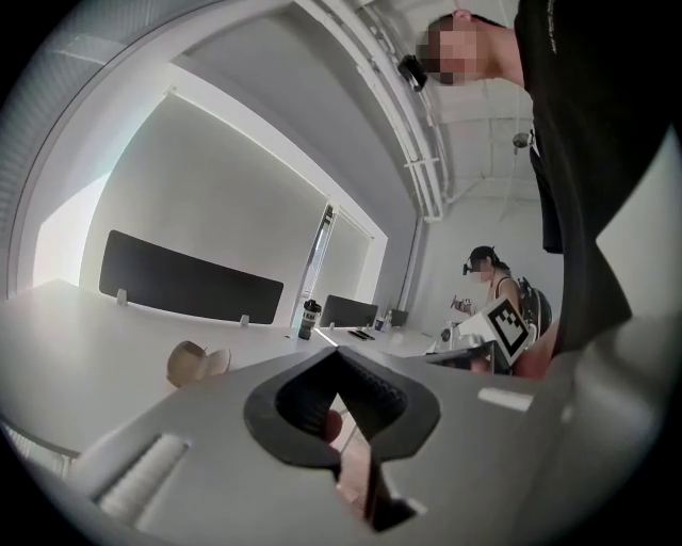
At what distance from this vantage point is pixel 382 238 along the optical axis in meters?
1.827

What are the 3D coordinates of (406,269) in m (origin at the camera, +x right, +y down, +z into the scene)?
(1.155, -0.018, 2.616)

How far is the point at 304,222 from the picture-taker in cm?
111.5

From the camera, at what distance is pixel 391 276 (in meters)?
2.067

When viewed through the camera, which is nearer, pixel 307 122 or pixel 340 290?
pixel 307 122

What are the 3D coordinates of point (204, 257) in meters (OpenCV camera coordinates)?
(-0.669, -0.064, 0.667)

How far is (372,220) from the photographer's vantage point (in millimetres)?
1498

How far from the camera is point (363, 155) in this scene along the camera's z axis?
134.5 centimetres

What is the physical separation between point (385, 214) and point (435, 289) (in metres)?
1.769

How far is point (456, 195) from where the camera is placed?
7.563ft

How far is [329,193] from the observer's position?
1.218 meters

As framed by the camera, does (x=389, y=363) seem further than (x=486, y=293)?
No

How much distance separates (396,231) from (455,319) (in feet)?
5.864

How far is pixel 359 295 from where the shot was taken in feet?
5.885

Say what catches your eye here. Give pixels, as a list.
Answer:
- case (195, 364)

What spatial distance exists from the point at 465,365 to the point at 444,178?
3.536m

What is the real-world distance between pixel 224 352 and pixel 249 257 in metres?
0.609

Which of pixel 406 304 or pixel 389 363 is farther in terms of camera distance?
pixel 406 304
